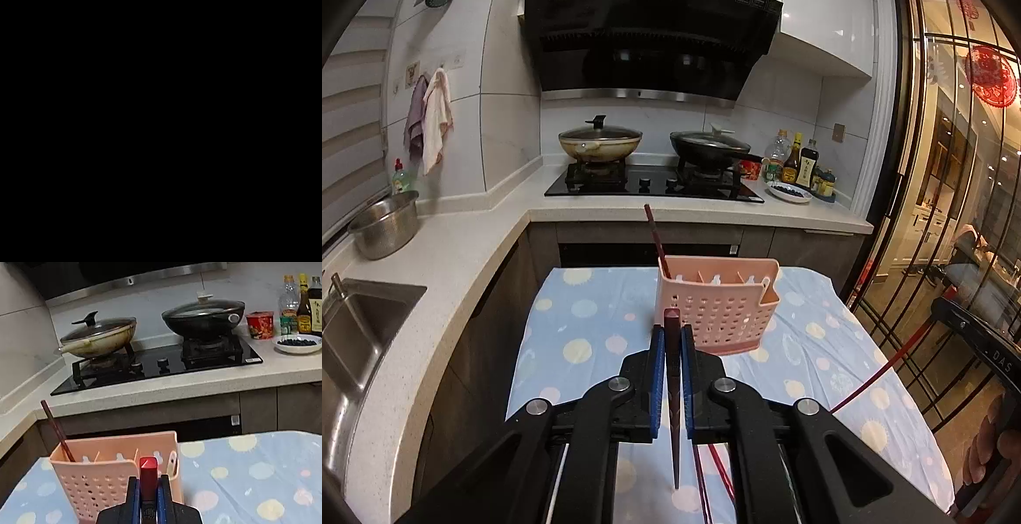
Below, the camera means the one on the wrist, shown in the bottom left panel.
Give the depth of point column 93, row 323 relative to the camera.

104.0 centimeters, roughly.

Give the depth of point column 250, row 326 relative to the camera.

114.7 centimeters, roughly.

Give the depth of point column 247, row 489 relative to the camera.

44.4 centimeters, roughly.

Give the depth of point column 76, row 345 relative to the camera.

96.8 centimeters, roughly.

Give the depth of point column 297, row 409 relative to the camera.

79.3 centimeters, roughly.

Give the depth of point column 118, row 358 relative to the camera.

112.1 centimeters, roughly.

